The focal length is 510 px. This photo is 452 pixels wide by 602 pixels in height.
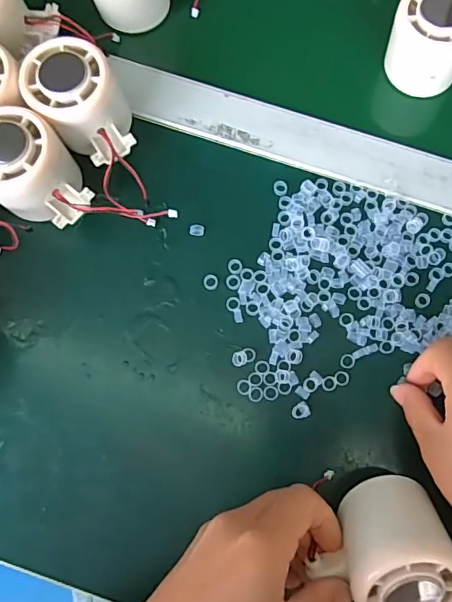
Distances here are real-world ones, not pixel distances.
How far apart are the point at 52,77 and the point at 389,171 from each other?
8.86 inches

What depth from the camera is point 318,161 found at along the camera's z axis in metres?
0.357

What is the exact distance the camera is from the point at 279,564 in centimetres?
23.4

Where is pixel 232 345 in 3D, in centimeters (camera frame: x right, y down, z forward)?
(0.6, 2.9, 33.4)

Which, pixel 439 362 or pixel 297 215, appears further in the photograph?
pixel 297 215

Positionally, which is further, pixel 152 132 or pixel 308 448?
pixel 152 132

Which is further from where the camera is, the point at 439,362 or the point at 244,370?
the point at 244,370

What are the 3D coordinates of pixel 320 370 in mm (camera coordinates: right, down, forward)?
(62, 44, 323)

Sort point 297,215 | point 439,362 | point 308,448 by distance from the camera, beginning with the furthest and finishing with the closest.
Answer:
point 297,215 → point 308,448 → point 439,362

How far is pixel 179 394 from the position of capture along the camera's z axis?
0.332m

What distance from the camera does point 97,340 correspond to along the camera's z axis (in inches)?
13.59

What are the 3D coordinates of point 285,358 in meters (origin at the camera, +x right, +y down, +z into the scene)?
(0.039, 0.037, 0.326)

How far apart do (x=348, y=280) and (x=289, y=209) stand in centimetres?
6.5

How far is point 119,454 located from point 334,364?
14.5 centimetres

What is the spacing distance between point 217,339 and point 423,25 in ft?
0.812

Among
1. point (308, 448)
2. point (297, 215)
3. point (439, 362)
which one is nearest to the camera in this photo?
point (439, 362)

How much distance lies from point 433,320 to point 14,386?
0.273 metres

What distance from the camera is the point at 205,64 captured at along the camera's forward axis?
0.674 metres

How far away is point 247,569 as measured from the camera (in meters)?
0.231

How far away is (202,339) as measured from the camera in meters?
0.338

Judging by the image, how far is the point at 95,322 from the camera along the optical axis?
13.74 inches

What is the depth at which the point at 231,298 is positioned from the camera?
34.0 centimetres

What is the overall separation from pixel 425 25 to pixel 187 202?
0.648 feet
